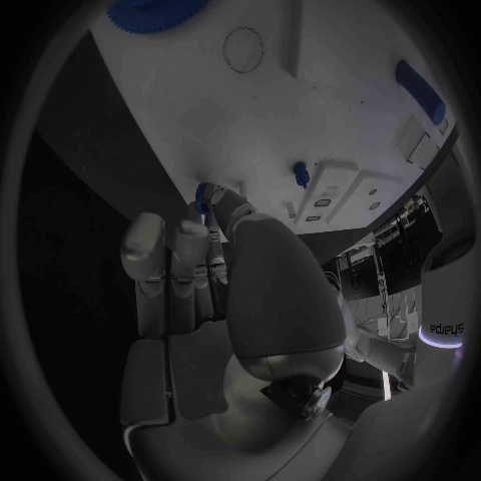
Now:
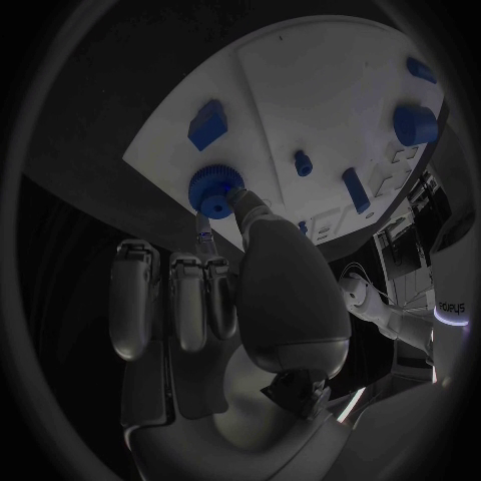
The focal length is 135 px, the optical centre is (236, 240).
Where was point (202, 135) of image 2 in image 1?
moved
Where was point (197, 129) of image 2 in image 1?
moved
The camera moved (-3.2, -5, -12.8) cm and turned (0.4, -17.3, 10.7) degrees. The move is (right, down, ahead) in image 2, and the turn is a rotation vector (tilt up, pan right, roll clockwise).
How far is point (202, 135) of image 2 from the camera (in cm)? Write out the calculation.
Match in image 1: it moved, so can't triangulate
Depth ≈ 7.0 cm
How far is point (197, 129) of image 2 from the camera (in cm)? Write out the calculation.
Match in image 1: it moved, so can't triangulate
Depth ≈ 6.6 cm
